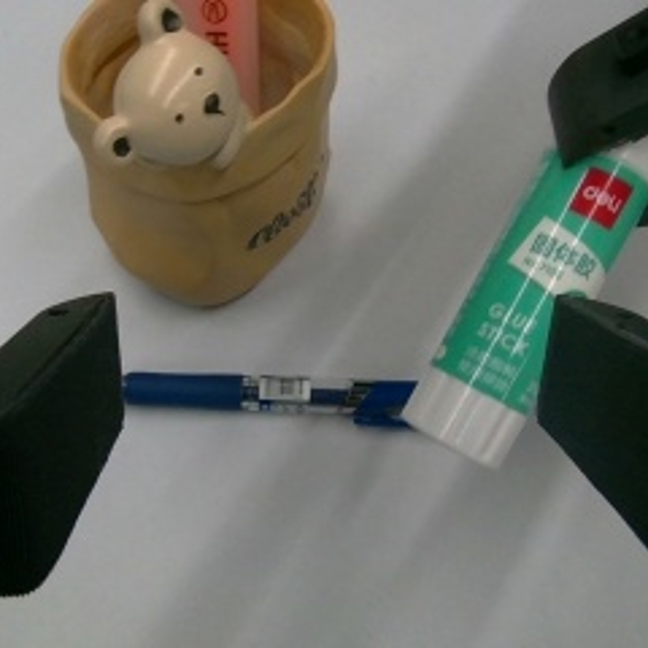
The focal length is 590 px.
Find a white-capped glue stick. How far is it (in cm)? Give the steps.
Position in the image: (554, 252)
Endpoints: (448, 443), (614, 149)
Span in pixels = √((614 − 448)² + (443 − 149)²) = 338 px
Real span ≈ 7.2 cm
Depth = focal length × real span ÷ span in pixels = 590 × 7.2 ÷ 338 = 12.6 cm
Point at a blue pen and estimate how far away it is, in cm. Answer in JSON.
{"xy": [295, 395], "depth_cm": 18.8}
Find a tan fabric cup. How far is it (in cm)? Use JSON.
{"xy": [201, 222], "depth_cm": 16.4}
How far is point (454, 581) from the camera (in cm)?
17.7
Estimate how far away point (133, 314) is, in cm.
20.9
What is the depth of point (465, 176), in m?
0.24
